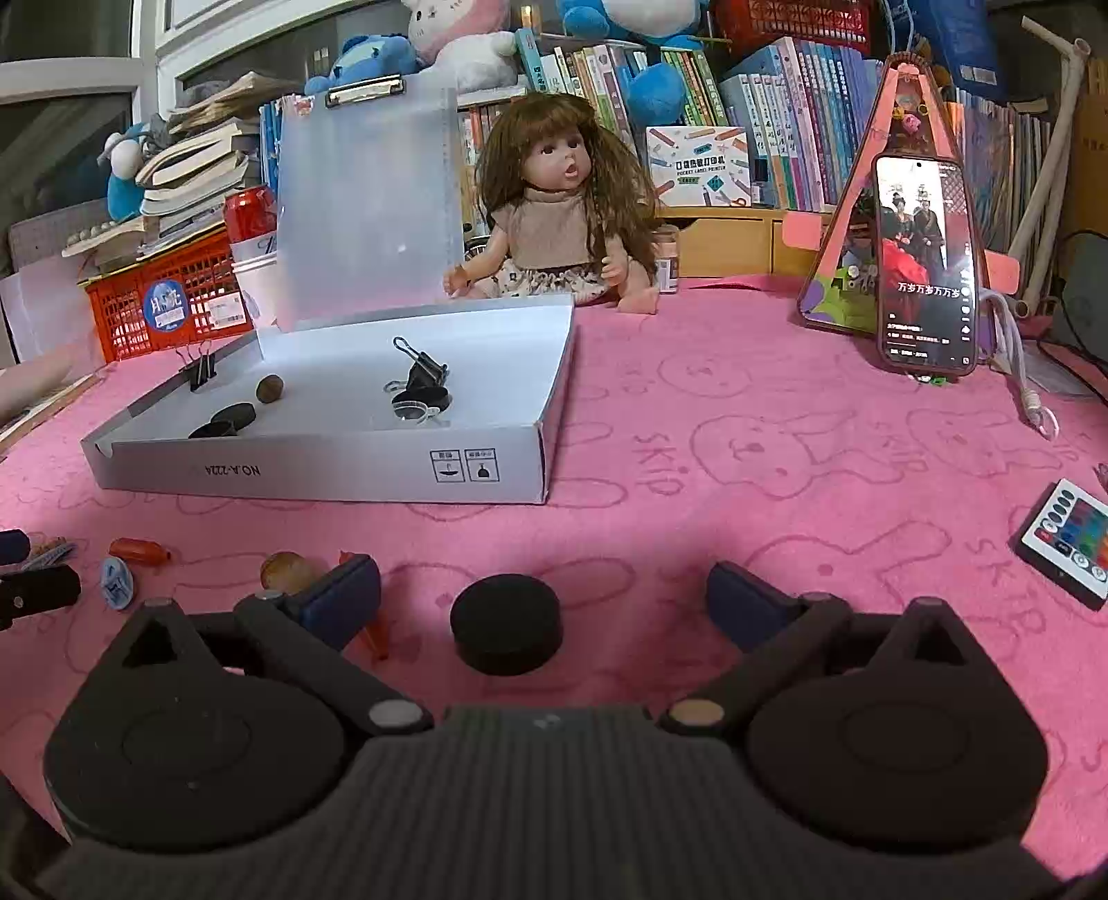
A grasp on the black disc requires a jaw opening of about 0.03 m.
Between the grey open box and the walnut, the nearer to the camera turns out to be the walnut.
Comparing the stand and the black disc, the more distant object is the stand.
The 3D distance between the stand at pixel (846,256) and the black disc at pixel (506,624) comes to 0.40 m.
